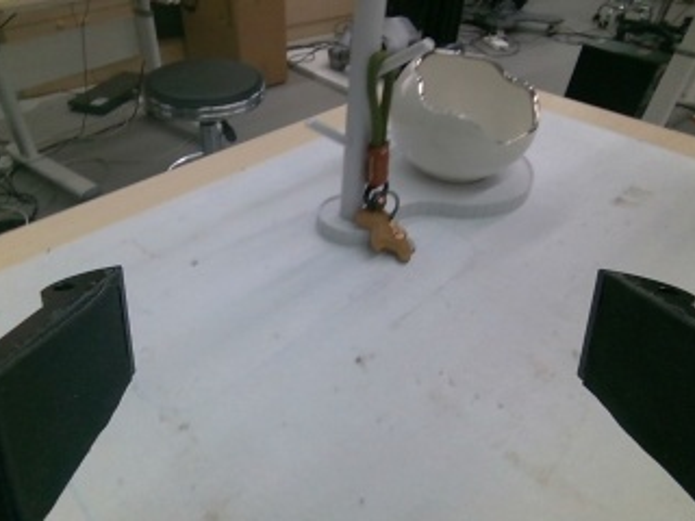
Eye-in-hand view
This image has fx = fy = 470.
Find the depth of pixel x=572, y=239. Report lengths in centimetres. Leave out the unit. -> 42.5
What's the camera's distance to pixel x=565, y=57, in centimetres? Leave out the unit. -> 296.1
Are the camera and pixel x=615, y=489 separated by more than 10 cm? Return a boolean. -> True
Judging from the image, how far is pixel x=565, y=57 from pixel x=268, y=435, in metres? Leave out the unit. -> 3.302
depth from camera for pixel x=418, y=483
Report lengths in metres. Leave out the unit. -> 0.250
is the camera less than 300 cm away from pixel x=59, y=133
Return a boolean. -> True
